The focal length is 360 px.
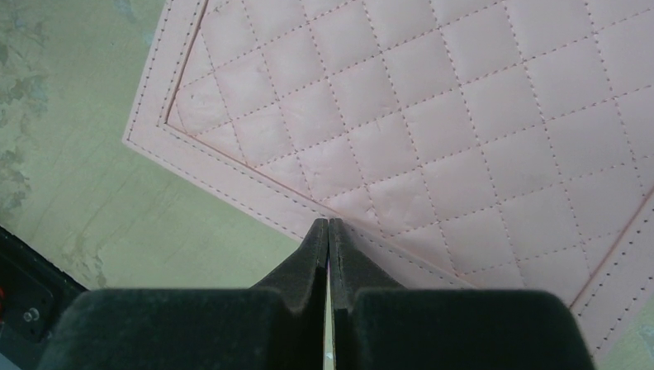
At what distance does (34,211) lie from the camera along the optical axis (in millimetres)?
351

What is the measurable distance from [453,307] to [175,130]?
0.160 m

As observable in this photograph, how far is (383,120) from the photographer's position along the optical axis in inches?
5.64

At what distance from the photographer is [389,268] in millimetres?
151

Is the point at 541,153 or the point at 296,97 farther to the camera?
the point at 296,97

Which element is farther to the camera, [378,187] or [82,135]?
[82,135]

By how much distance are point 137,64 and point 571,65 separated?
300mm

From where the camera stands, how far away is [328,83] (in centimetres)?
14.7

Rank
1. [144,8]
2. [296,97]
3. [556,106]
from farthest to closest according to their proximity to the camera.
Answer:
[144,8]
[296,97]
[556,106]

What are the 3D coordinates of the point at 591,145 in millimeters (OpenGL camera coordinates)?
(94, 14, -125)

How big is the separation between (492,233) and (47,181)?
0.387 meters

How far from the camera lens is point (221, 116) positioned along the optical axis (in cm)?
16.0

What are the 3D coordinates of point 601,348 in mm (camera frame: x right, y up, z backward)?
(104, -62, -133)

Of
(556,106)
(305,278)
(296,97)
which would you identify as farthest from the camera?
(296,97)

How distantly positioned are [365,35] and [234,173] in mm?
81

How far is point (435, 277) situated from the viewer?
14.6 centimetres

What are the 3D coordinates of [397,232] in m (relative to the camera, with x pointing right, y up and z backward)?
(0.029, -0.020, -0.148)

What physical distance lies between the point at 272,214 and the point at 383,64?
80 mm

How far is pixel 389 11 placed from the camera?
5.36 inches

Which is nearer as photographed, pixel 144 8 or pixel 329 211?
pixel 329 211

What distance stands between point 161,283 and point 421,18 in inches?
12.00

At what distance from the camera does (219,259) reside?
0.991 ft

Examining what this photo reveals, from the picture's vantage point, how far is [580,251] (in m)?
0.131
